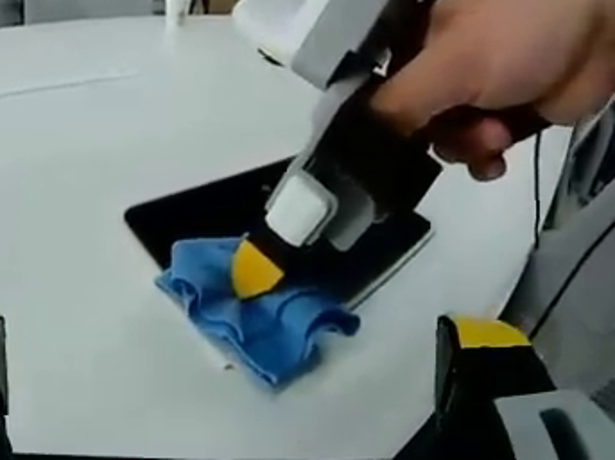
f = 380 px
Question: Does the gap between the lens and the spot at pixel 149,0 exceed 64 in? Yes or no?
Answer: No

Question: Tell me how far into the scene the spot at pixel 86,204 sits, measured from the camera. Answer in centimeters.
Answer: 26.6 cm

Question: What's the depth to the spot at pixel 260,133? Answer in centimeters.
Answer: 43.7 cm

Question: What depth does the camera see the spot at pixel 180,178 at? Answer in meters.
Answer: 0.327 m

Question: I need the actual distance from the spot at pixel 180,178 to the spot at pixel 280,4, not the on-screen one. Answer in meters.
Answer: 0.224 m

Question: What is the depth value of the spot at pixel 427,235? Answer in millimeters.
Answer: 336 mm

